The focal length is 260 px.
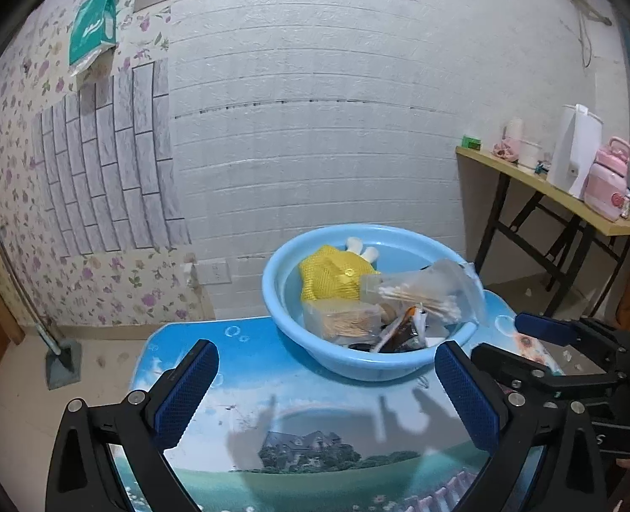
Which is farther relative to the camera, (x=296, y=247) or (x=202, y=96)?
(x=202, y=96)

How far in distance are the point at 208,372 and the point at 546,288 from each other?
1852mm

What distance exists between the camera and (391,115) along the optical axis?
25.61 inches

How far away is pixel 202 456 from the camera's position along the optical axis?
177 mm

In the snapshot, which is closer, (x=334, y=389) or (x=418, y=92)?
(x=334, y=389)

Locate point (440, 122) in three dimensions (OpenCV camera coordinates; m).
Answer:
(0.390, -0.429, 0.671)

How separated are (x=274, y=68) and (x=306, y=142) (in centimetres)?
23.2

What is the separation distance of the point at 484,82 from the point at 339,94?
0.533 metres

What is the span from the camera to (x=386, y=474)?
16.4 cm

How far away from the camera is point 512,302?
107.7 centimetres

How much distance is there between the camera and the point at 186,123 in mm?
575

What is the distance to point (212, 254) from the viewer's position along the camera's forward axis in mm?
799

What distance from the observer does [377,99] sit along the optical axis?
0.621m

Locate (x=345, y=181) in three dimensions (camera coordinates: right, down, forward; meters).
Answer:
(0.090, -0.220, 0.746)

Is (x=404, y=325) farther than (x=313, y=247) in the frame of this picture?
No

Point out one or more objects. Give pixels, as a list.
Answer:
- pink bottle (609, 179)
- light-blue basin (358, 367)
- clear toothpick box (345, 320)
- yellow-topped folding table (547, 187)
- white jug (577, 149)

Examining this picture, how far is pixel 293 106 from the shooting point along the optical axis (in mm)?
607

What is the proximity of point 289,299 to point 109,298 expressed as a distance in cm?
96.7
